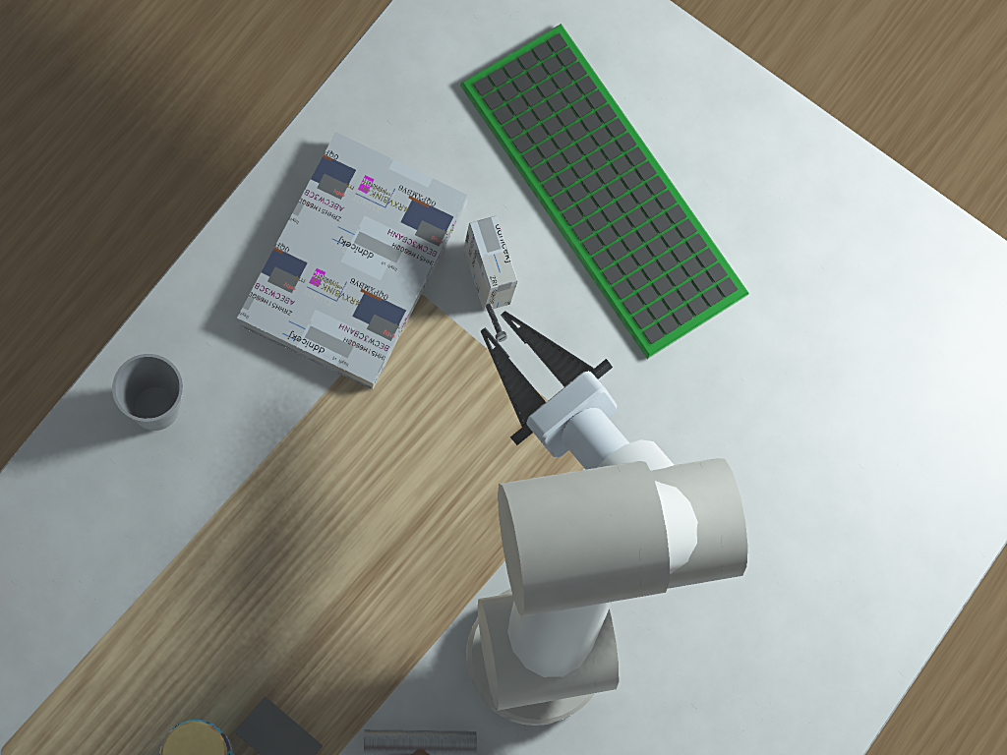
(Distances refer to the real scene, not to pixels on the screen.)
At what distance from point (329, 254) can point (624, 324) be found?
31.6 cm

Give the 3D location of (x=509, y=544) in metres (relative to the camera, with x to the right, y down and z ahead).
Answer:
(0.005, 0.130, 1.529)

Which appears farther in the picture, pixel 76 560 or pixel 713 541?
pixel 76 560

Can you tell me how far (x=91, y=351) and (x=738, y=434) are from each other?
1.127 meters

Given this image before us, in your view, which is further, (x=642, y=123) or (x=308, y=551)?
(x=642, y=123)

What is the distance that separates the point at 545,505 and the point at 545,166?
0.668 meters

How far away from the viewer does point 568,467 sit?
6.638 ft

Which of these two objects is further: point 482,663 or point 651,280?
point 651,280

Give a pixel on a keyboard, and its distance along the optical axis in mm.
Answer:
(604, 191), 2079 mm

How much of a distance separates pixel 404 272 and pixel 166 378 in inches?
10.48

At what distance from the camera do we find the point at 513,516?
1.487m

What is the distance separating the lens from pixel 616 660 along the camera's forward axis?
71.51 inches

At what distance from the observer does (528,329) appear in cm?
185.8

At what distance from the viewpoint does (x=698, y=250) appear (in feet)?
6.799

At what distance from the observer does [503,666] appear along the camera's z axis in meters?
1.800

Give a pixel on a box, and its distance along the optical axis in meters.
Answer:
[490,262], 1.973 meters

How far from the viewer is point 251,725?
1.913 meters

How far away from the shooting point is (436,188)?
6.727 feet

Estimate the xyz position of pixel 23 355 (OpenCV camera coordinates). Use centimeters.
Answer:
(-68.3, -3.1, 279.2)
